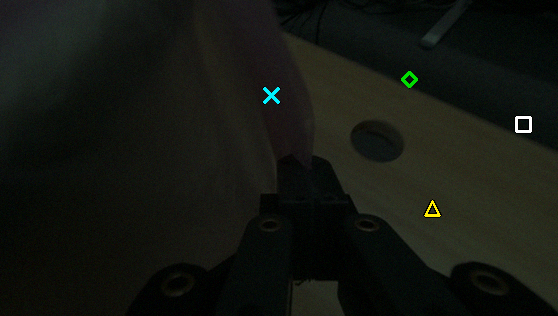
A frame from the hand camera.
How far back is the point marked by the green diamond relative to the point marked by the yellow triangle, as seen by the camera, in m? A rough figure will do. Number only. 1.02
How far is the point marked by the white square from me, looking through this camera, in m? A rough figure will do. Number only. 1.11
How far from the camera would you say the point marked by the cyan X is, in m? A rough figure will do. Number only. 0.14
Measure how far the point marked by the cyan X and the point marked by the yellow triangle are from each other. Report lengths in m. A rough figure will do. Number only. 0.17
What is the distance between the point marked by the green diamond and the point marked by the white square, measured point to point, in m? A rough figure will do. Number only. 0.46
